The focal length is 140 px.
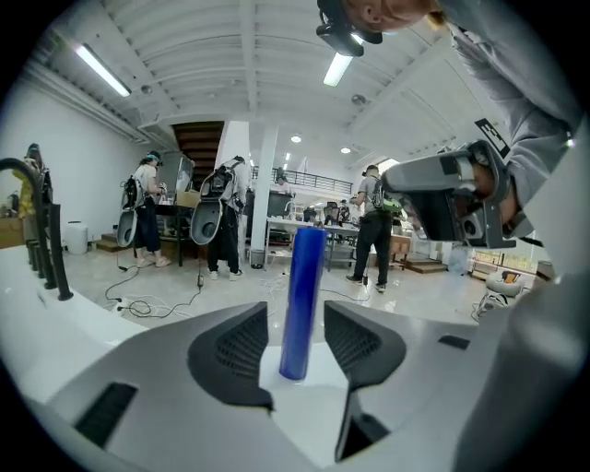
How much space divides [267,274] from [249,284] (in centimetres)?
40.5

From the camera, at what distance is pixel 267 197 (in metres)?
2.190

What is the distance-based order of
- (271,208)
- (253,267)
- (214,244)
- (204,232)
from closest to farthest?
(204,232) < (214,244) < (253,267) < (271,208)

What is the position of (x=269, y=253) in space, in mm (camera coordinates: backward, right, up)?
(-2199, -408, -286)

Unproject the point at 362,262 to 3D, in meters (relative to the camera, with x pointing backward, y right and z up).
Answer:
(-1.793, 0.935, -0.374)

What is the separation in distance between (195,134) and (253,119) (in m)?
1.521

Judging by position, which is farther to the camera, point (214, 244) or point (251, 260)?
point (251, 260)

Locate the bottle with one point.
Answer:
[302, 300]

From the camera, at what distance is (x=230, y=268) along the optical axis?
1524 mm

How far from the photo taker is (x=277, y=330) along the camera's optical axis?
0.890 metres

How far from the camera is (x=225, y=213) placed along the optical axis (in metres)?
1.345

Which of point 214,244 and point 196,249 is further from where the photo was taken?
point 196,249

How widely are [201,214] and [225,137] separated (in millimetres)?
1842

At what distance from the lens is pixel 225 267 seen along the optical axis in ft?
6.019

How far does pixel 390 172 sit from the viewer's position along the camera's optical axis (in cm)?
11.7

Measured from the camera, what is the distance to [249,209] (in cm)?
241.2

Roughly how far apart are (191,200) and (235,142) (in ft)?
5.506

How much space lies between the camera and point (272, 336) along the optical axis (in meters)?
0.824
